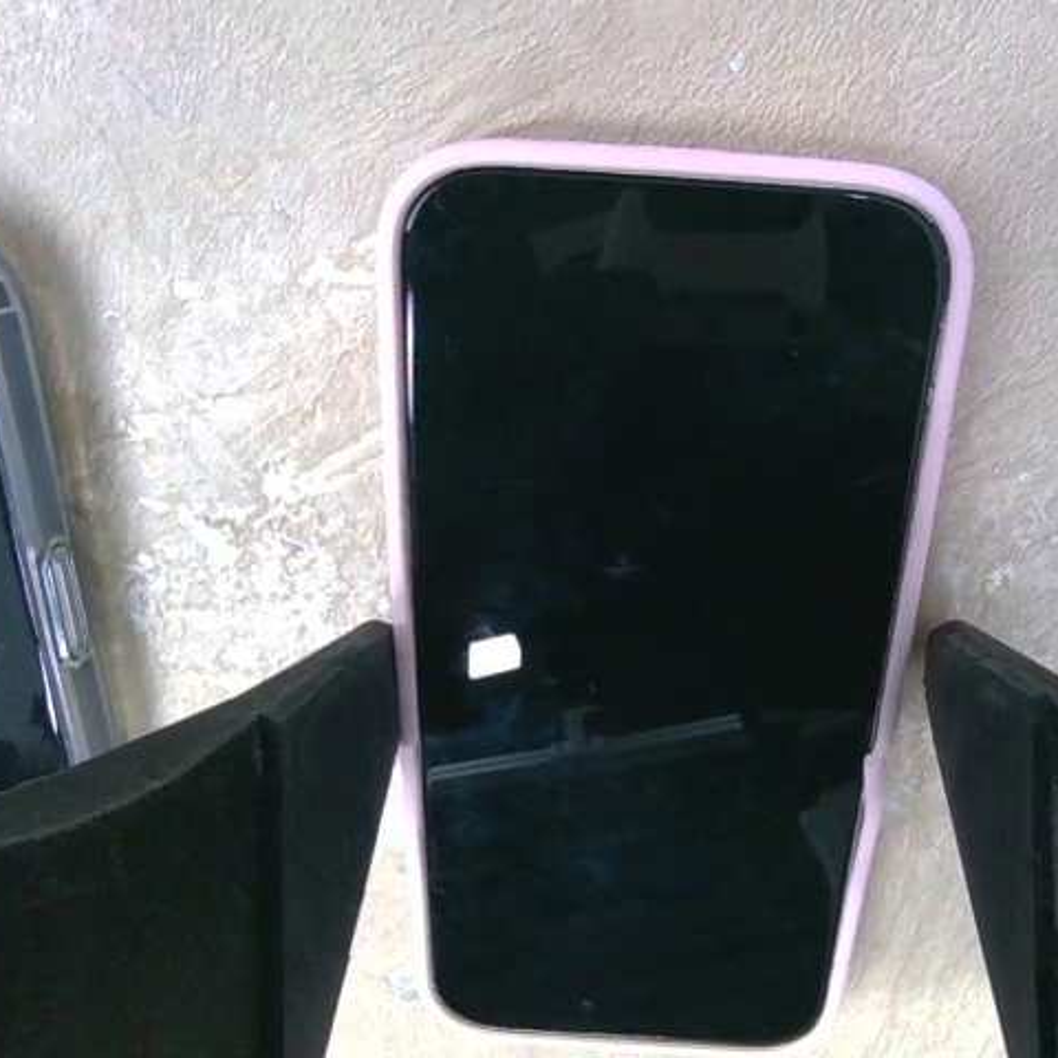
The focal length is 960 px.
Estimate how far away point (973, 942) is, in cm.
17.7
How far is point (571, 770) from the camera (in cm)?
15.2
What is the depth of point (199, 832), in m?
0.09
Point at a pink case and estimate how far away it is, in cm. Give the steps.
Position in the image: (671, 574)
Opposite edges: (390, 585), (914, 611)
Size in pixels = sqrt((914 - 390)**2 + (611 - 585)**2) = 525 px
True size ~ 7.8 cm
Depth = focal length * true size / size in pixels = 960 * 7.8 / 525 = 14.3 cm
